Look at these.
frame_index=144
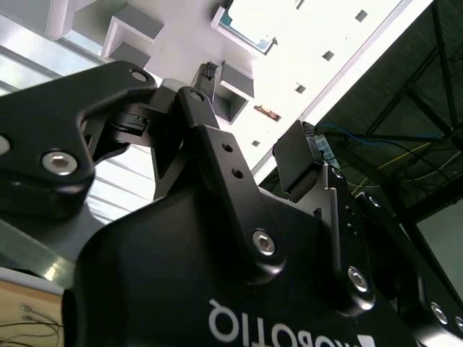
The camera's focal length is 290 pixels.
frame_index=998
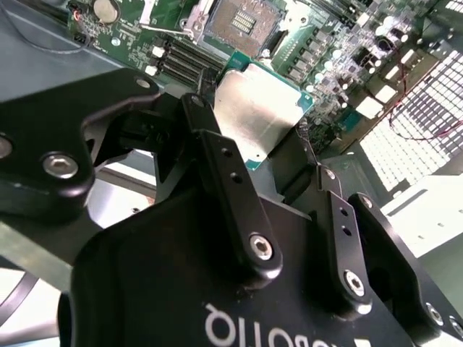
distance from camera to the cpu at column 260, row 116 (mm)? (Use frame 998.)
149
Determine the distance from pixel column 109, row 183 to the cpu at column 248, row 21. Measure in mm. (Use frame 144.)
267
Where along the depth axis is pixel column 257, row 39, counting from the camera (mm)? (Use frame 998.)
275
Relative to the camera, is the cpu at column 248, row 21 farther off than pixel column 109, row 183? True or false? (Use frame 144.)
False.
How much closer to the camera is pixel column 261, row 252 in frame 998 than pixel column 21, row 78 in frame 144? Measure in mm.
210
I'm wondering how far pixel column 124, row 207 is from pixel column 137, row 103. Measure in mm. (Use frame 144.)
339
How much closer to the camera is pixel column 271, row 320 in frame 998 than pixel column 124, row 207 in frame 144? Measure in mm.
347
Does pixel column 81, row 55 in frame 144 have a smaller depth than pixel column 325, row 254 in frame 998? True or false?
False.
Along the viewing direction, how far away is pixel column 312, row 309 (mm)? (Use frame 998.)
73
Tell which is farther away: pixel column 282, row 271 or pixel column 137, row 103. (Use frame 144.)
pixel column 137, row 103
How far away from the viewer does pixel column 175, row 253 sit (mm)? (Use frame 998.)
66
